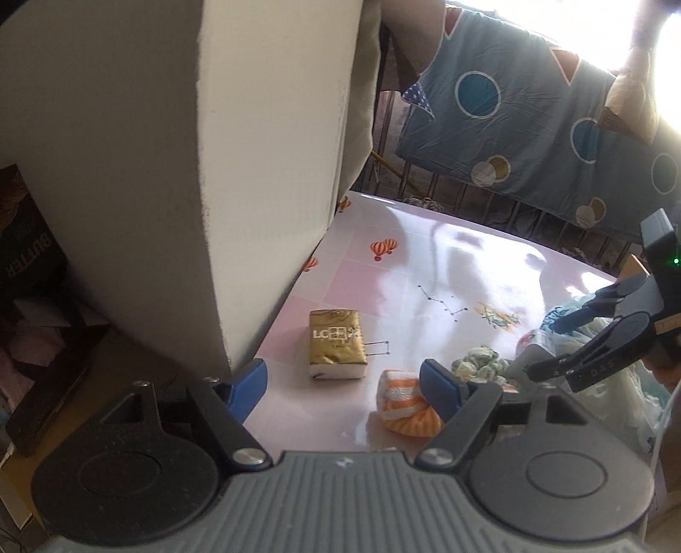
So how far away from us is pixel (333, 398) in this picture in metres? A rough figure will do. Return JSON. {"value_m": 0.29}
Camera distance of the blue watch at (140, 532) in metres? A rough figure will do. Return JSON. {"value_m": null}
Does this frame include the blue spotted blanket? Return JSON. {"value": true}
